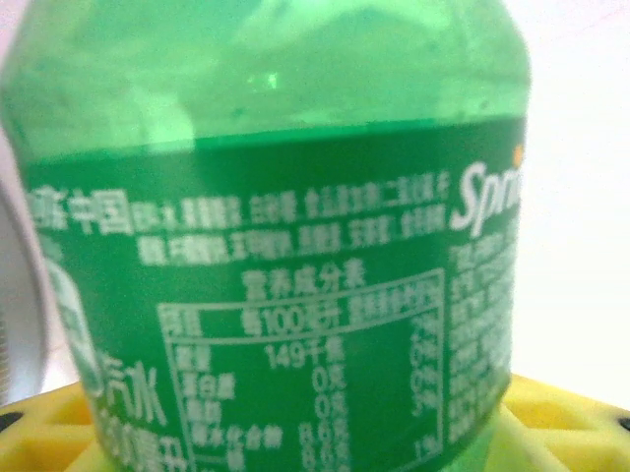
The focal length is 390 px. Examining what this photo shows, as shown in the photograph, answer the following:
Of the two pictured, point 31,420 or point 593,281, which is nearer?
point 31,420

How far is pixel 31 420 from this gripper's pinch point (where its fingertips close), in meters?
0.057

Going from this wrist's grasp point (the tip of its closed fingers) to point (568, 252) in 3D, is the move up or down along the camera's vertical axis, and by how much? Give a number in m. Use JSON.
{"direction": "up", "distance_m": 0.029}

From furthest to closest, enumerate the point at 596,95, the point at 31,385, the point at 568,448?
1. the point at 31,385
2. the point at 596,95
3. the point at 568,448

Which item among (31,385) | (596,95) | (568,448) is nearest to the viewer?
(568,448)

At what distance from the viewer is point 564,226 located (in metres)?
0.110

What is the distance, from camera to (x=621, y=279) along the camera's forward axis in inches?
4.31

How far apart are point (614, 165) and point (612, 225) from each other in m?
0.017

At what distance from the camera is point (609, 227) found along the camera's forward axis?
0.107 meters

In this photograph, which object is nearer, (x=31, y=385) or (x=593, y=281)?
(x=593, y=281)

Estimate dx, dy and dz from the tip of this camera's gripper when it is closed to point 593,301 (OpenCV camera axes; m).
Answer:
(0.081, -0.014, 0.019)

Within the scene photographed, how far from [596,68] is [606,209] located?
1.49 inches

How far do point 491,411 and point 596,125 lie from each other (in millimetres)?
83

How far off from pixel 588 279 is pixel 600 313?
0.011 meters

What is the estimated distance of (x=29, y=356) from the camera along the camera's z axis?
0.165 metres

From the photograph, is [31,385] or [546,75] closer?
[546,75]

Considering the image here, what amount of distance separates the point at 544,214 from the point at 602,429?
6.6 cm

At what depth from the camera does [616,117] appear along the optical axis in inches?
3.98

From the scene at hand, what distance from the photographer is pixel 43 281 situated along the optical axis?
0.165 metres

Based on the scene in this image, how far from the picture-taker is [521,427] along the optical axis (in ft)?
0.199

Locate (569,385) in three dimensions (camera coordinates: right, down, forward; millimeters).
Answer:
(80, 47, 120)

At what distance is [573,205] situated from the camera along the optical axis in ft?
0.355

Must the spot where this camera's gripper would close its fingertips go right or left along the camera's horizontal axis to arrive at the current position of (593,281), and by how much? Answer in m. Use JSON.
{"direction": "right", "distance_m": 0.080}

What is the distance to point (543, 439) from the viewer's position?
2.29 inches

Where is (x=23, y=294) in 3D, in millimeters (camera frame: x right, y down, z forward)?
(-121, 24, 160)

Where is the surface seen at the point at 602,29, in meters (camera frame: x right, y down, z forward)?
(0.074, -0.053, 0.098)

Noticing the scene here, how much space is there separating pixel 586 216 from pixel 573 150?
0.019m
